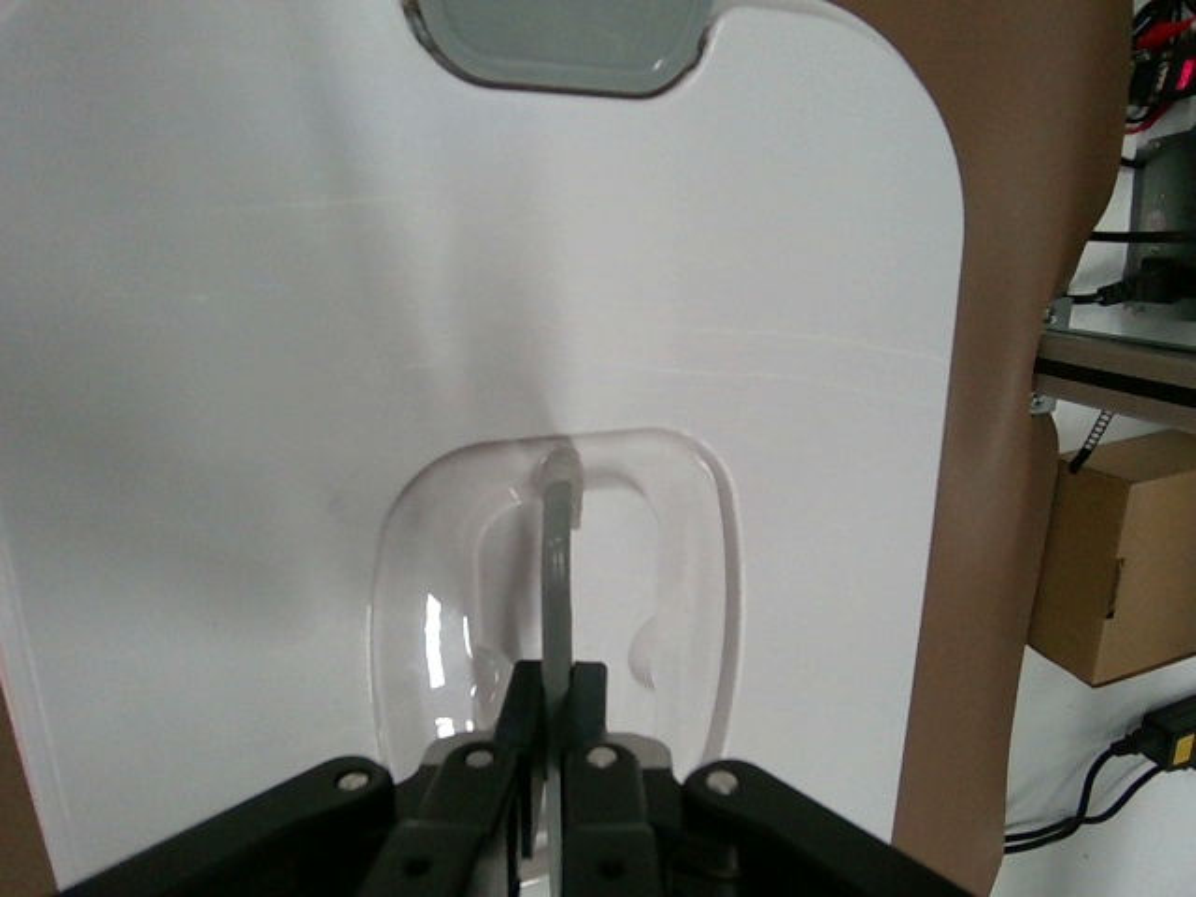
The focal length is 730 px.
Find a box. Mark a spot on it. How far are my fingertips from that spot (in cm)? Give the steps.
Where the fingertips would meet: pixel (558, 730), depth ≈ 16.4 cm
Box: pixel (1114, 606), depth ≈ 52.0 cm
Forward = object depth - fingertip depth = 52.0 - 16.4 = 35.6 cm
Right of the fingertips ≈ 38.1 cm
Down from the fingertips ≈ 4.6 cm
Straight-line distance = √(forward² + right² + down²) = √(35.6² + 38.1² + 4.6²) = 52.3 cm
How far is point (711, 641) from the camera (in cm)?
21.4
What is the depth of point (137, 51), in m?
0.136
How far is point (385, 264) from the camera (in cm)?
16.0
